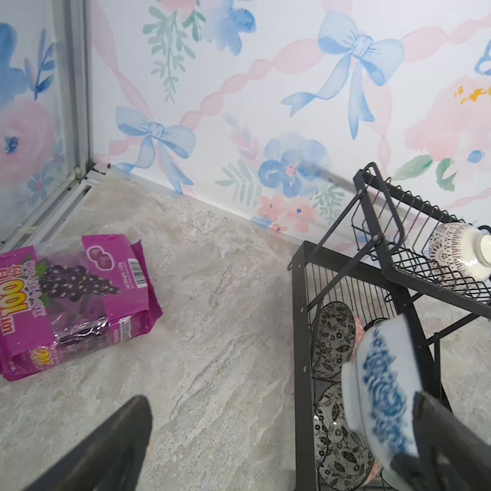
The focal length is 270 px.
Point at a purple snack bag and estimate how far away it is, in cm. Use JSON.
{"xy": [50, 302], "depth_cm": 30.2}
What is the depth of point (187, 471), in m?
0.323
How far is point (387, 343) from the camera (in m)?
0.208
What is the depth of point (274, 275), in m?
0.570
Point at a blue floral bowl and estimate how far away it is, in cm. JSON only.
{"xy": [380, 375], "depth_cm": 19.7}
